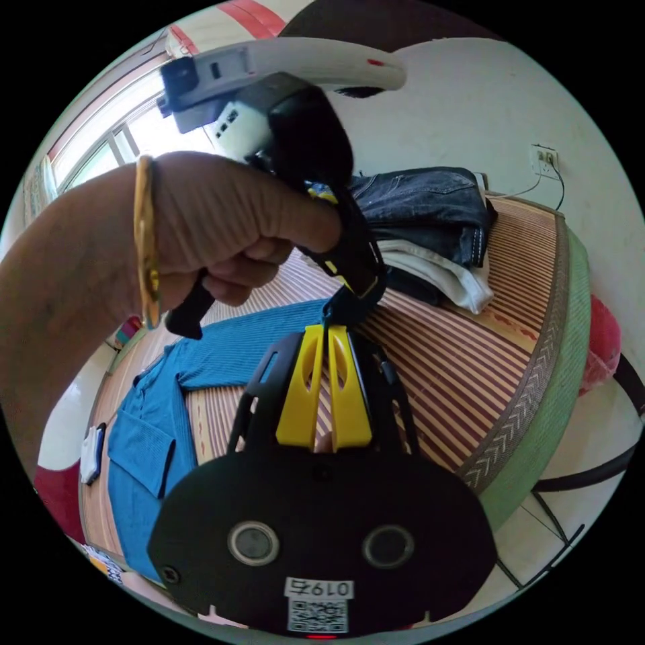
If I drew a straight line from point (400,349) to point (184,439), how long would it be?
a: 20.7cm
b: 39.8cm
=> b
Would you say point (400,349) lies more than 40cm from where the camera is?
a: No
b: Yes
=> a
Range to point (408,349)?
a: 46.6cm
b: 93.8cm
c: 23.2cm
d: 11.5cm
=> c
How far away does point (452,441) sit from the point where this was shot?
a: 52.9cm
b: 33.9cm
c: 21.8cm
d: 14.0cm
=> d
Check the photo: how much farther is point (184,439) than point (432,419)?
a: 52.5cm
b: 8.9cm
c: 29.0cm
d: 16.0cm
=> b
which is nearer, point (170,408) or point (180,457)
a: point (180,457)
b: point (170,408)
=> a
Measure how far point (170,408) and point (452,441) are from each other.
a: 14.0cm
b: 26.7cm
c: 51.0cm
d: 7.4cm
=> c
